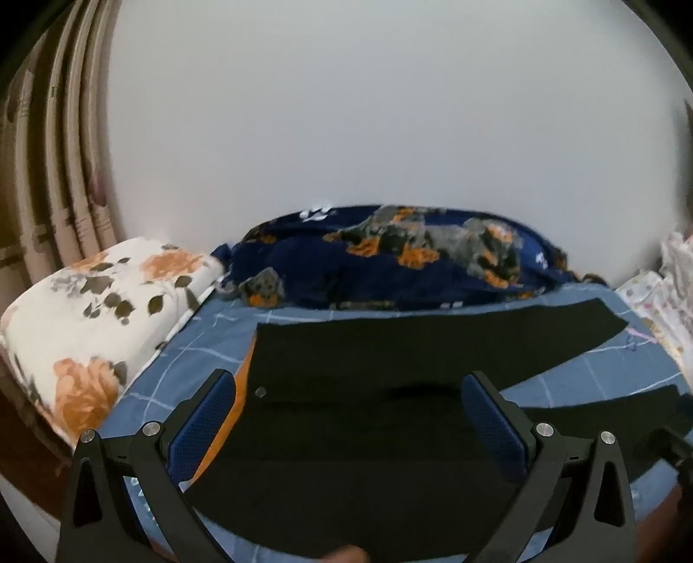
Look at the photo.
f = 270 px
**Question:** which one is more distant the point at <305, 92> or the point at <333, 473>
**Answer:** The point at <305, 92> is more distant.

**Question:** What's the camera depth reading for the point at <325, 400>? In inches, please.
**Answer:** Its depth is about 12.7 inches.

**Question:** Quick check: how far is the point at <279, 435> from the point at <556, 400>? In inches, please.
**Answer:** Roughly 15.5 inches in a straight line.

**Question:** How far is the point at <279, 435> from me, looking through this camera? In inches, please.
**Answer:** Around 10.4 inches.

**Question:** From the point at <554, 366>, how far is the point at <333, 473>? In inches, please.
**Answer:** I get 15.3 inches.

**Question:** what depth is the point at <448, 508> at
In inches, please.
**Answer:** Its depth is about 7.4 inches.

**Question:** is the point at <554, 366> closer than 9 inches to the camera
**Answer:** nope

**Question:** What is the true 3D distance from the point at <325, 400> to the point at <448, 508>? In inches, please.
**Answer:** 8.0 inches or so.

